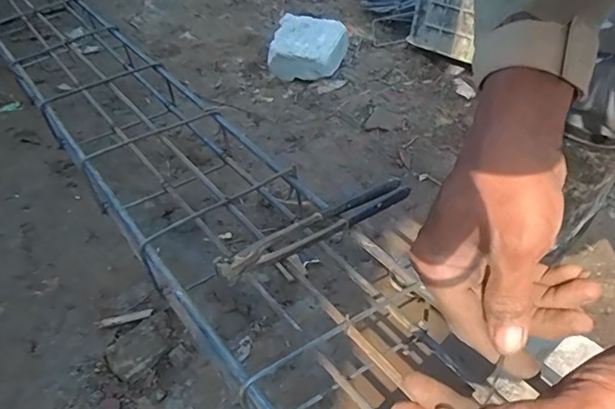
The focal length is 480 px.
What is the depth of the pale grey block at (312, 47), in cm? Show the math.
Opposite edges: (269, 46), (348, 46)
Real span ~ 22.6 cm
Span in the image = 348 - 269 = 79 px
Distance = focal length * real span / span in the image = 480 * 22.6 / 79 = 137.3 cm
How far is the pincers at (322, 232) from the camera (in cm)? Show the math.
Opposite edges: (220, 276), (408, 186)
Real span ~ 20.9 cm
Span in the image = sqrt((408 - 220)**2 + (276 - 186)**2) = 208 px
Distance = focal length * real span / span in the image = 480 * 20.9 / 208 = 48.2 cm
